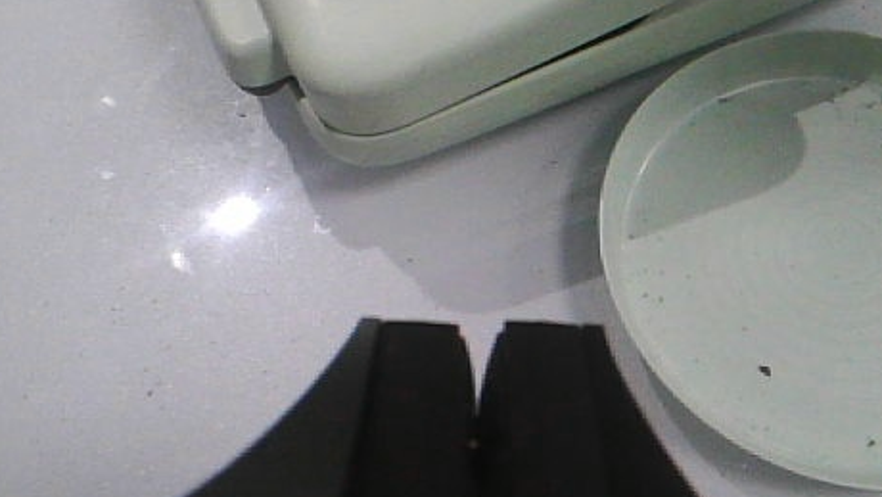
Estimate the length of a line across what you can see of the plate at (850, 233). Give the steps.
Physical size ≈ 18.2 cm
Edge pixels: (847, 33), (847, 484)
Size in pixels = 484 − 33 = 451 px
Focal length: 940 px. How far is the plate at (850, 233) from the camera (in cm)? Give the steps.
Distance from the camera = focal length × physical size ÷ size in pixels = 940 × 18.2 ÷ 451 = 37.9 cm
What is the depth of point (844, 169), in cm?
38.4
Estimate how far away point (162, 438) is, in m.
0.352
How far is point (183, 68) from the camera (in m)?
0.431
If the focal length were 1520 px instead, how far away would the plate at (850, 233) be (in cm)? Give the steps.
Distance from the camera = focal length × physical size ÷ size in pixels = 1520 × 18.2 ÷ 451 = 61.3 cm
